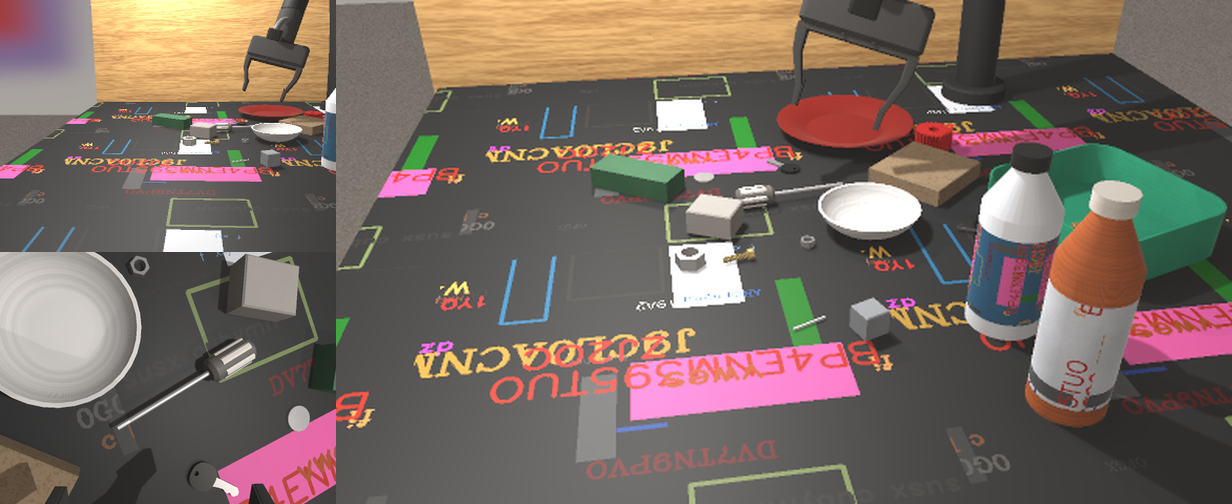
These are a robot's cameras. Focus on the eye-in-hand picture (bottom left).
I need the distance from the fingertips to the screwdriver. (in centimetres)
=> 10.4
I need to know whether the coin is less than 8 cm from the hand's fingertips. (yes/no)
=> No
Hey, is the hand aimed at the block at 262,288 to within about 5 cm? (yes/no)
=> No
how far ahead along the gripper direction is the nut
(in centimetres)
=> 12.5
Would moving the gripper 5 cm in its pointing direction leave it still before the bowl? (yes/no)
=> Yes
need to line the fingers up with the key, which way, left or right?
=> right
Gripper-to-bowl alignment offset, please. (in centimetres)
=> left 6.6, up 6.4
